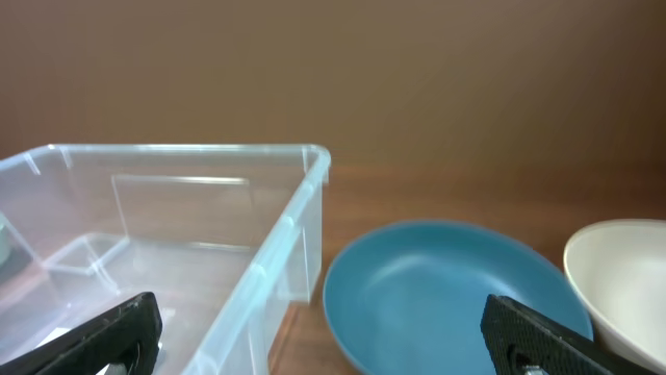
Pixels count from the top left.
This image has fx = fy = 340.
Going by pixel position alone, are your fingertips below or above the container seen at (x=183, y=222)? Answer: below
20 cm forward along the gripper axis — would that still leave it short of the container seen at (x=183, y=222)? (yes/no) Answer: yes
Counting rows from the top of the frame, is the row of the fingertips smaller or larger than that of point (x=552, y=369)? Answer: smaller
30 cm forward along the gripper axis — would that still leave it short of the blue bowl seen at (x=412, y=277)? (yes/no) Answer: no
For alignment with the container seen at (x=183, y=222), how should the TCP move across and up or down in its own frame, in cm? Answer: left by 18.7, down by 14.7
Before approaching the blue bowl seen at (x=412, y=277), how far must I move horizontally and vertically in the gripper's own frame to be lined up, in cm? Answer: right by 8.6, down by 16.4
